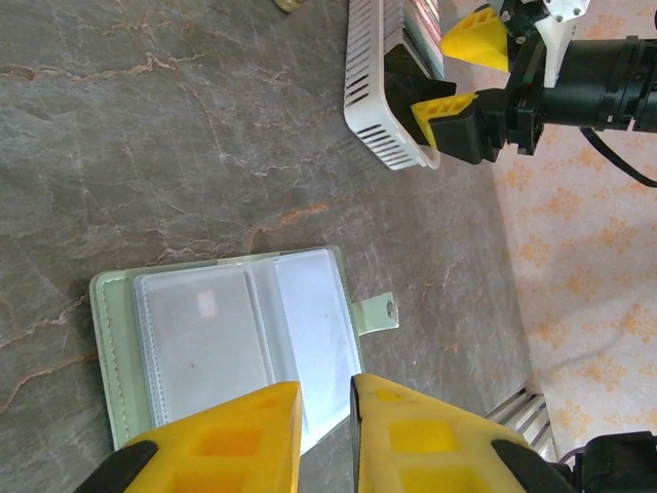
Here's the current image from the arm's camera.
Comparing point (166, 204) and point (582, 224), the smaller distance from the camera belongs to point (166, 204).
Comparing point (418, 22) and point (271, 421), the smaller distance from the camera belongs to point (271, 421).
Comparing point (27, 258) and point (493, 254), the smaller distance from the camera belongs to point (27, 258).
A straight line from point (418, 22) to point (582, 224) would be 52 cm long.
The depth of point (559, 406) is 67 cm.
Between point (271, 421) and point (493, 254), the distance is 60 cm.
